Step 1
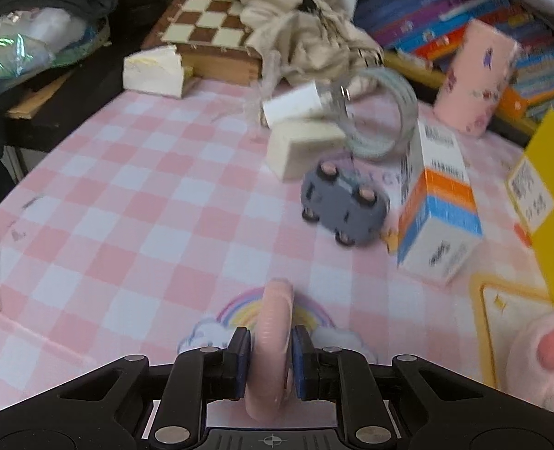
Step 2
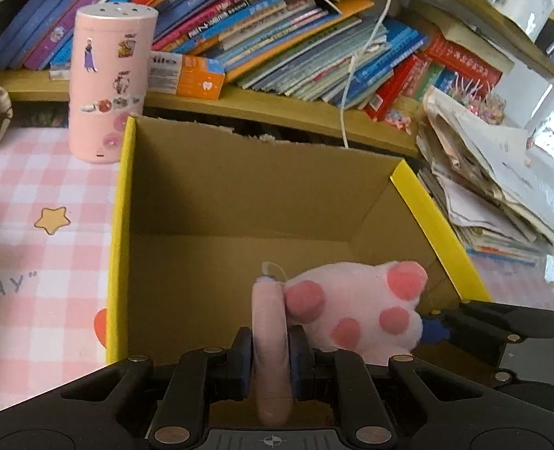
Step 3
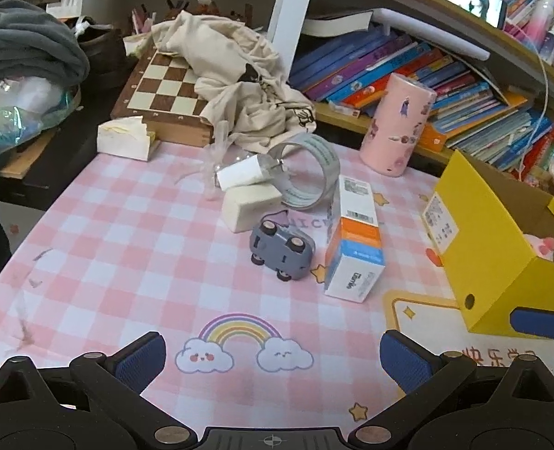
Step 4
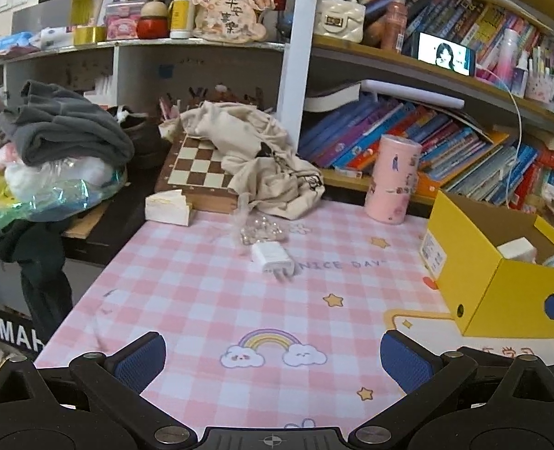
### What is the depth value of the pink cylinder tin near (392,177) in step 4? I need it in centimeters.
Close to 61.8 cm.

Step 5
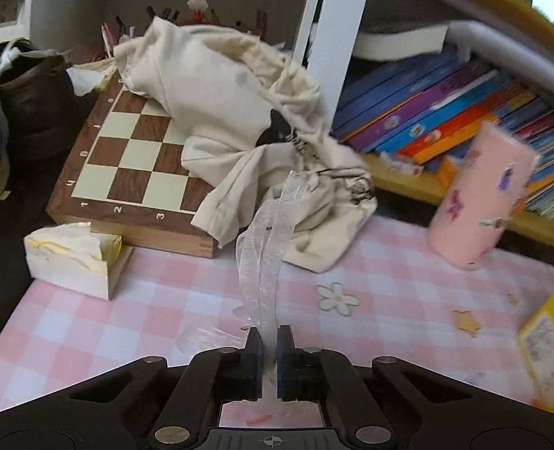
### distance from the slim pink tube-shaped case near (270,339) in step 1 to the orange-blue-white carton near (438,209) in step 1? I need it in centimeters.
13.2 cm

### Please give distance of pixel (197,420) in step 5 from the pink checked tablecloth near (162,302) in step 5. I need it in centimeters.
Somewhere around 19.5 cm.

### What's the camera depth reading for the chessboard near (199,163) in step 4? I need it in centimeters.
Around 60.4 cm.

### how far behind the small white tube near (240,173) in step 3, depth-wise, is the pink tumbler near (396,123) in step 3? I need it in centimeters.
About 15.5 cm further away.

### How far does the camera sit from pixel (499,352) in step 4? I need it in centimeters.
About 35.1 cm.

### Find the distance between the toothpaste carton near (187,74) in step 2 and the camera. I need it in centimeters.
About 39.7 cm.

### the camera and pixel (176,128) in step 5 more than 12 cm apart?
Yes.

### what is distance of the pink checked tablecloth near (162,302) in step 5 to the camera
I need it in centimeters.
Approximately 24.3 cm.

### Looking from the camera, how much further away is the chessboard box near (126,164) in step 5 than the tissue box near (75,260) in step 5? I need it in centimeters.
5.1 cm behind.

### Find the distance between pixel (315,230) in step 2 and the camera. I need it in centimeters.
That's 34.9 cm.

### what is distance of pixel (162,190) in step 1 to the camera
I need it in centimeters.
Estimated at 24.2 cm.

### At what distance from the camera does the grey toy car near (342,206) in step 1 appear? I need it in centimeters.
Close to 21.9 cm.

